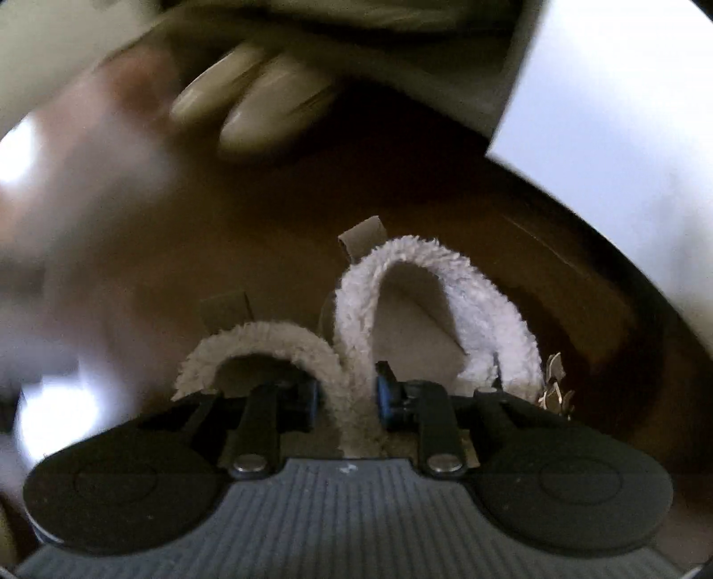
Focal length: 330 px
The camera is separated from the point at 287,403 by 9 cm.
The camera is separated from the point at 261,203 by 26 cm.
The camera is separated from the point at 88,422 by 17 cm.
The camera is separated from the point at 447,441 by 6 cm.
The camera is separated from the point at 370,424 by 10 cm.
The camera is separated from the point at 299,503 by 5 cm.
